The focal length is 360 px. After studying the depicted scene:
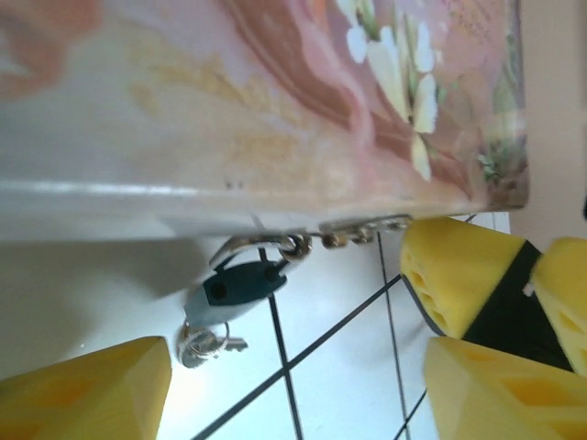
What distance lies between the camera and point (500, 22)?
4.57 inches

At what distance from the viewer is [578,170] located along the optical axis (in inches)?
19.87

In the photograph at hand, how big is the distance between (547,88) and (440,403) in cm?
58.0

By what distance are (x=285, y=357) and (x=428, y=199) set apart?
0.372 ft

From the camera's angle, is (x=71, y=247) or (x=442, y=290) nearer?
(x=71, y=247)

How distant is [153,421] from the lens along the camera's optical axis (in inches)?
3.36

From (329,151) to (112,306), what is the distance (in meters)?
0.086

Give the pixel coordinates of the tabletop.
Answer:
[339,307]

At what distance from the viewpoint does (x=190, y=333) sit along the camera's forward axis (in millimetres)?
126

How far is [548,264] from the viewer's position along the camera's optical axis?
91 mm

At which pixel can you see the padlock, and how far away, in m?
[234,282], 0.108 m

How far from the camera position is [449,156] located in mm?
83

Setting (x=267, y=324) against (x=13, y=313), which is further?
(x=267, y=324)

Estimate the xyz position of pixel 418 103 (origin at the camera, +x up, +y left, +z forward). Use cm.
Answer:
(2.3, -2.5, 7.0)

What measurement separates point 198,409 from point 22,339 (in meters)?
0.063

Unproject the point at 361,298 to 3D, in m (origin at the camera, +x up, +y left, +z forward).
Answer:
(-0.045, -0.041, 0.212)

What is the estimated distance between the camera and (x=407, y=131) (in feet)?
0.220

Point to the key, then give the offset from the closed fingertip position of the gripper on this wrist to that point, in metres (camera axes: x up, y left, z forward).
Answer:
(209, 345), offset (-0.011, 0.031, 0.038)

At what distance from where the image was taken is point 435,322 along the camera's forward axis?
174mm

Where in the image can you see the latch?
[353,234]
